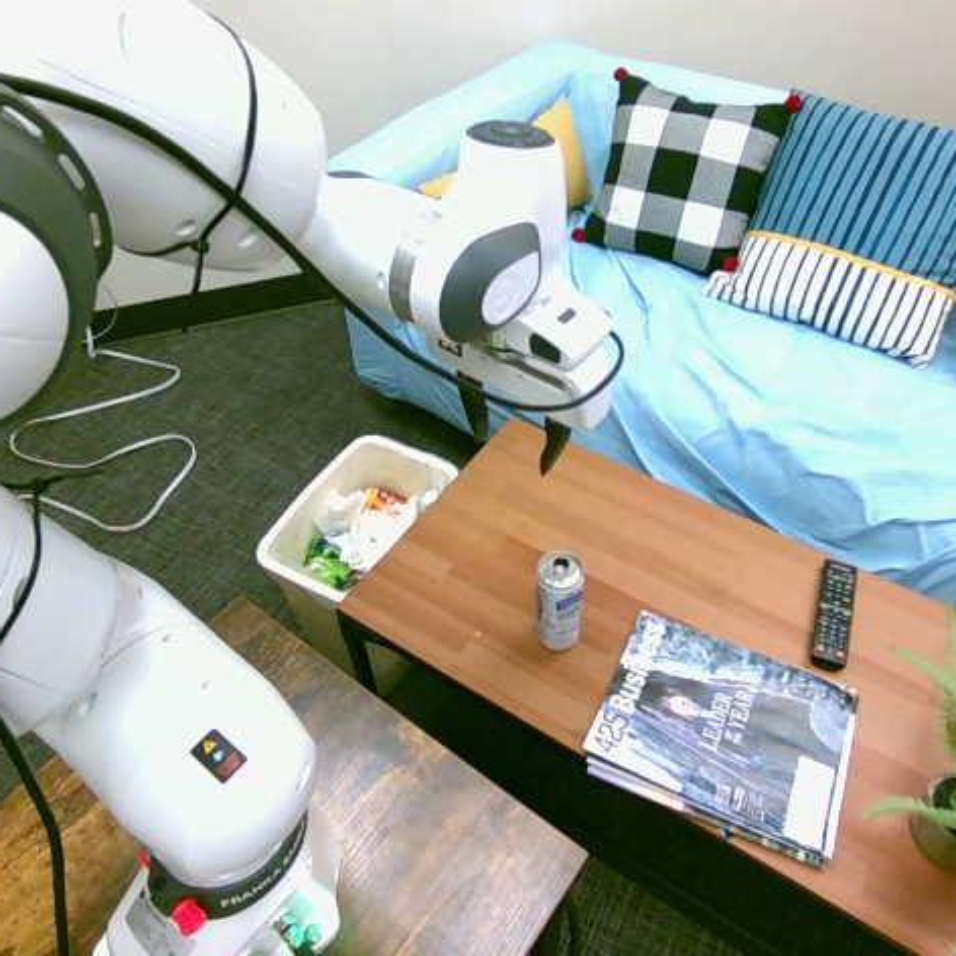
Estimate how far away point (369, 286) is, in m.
0.605
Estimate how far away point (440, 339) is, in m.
0.798
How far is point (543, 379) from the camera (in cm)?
73.3
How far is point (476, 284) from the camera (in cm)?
56.6
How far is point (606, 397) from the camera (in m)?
0.731
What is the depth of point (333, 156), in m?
0.389
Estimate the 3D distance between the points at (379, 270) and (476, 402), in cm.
26.4
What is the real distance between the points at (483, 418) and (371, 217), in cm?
30.2
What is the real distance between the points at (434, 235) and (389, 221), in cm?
4.1
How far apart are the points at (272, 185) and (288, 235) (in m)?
0.028
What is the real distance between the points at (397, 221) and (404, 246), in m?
0.022
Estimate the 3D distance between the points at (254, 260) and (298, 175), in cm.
4.8
